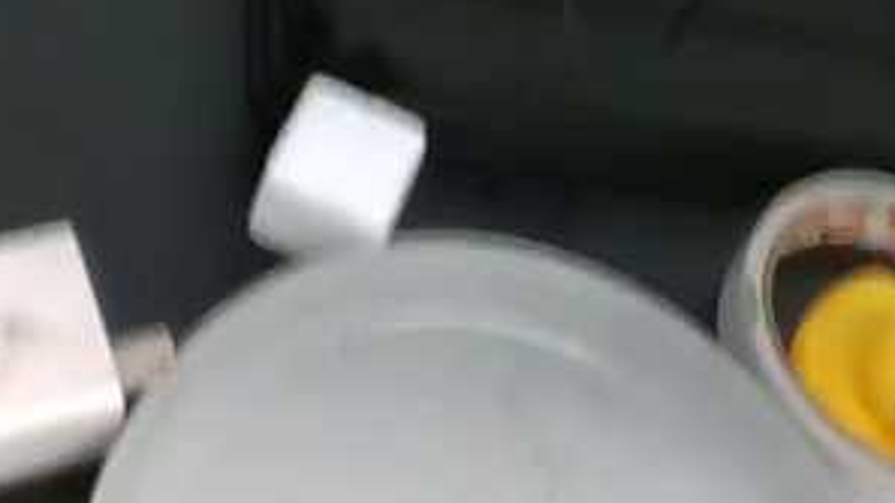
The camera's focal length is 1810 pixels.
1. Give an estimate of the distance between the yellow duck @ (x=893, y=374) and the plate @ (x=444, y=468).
12.2 centimetres
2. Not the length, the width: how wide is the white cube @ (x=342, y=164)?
Best guess: 3.6 centimetres.
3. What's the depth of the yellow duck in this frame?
Looks like 47.5 centimetres.
